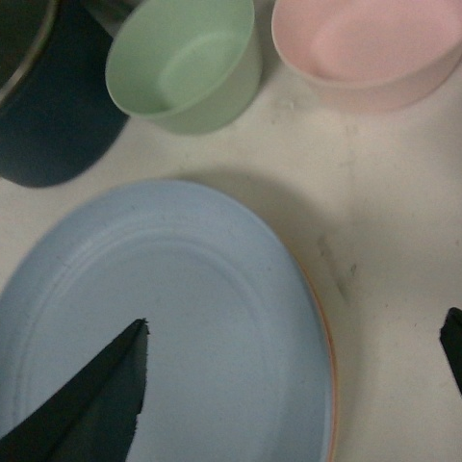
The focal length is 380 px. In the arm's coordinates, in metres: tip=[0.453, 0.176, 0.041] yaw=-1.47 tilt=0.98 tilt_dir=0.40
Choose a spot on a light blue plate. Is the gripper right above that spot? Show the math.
Light blue plate: at (171, 254)
Going straight down, the gripper lands at: (350, 358)
Error right in the picture ≈ -0.109 m
Error up in the picture ≈ 0.067 m
Picture right, in the arm's axes = (cos(yaw), sin(yaw)) = (cos(-1.47), sin(-1.47)) = (0.101, -0.995)
Picture up, in the arm's axes = (-sin(yaw), cos(yaw)) = (0.995, 0.101)
Move = error right * picture right + error up * picture up = -0.109 * (0.101, -0.995) + 0.067 * (0.995, 0.101) = (0.056, 0.115) m
Goal = tip + move = (0.453, 0.176) + (0.056, 0.115) = (0.509, 0.291) m
Distance to move = sqrt(0.056^2 + 0.115^2) = 0.128 m
Lined up (within 0.02 m)? 0.128 >= 0.02, so no
